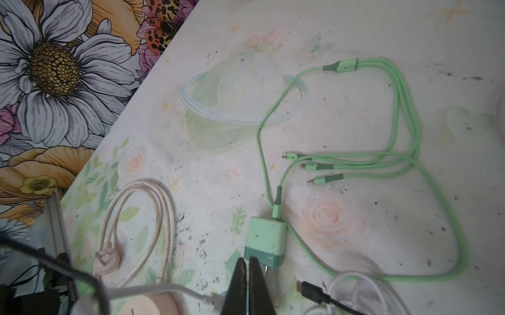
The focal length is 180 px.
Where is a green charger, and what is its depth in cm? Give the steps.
Pixel: (264, 243)
Endpoints: (246, 239), (285, 244)
Apparent size = √((285 - 246)² + (244 - 239)²) = 39 px
Real size ≈ 4.3 cm
Depth = focal length × real size / apparent size = 180 × 4.3 / 39 = 19.8 cm
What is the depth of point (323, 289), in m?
0.181
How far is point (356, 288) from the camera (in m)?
0.167
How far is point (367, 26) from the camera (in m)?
0.246
